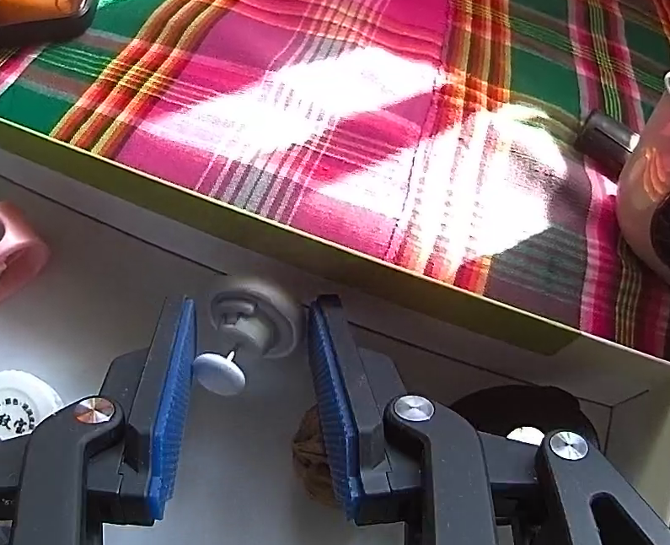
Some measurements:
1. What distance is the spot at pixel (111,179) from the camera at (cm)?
The spot at pixel (111,179) lies at roughly 12.5 centimetres from the camera.
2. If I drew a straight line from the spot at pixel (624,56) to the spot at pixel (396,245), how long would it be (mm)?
Between the spot at pixel (624,56) and the spot at pixel (396,245), the distance is 190 millimetres.
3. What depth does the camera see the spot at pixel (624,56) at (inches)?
From where the picture was taken, the spot at pixel (624,56) is about 9.3 inches away.
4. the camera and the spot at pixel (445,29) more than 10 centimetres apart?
yes
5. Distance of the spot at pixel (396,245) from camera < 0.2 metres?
yes
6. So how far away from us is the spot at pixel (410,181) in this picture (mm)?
The camera is separated from the spot at pixel (410,181) by 174 millimetres.
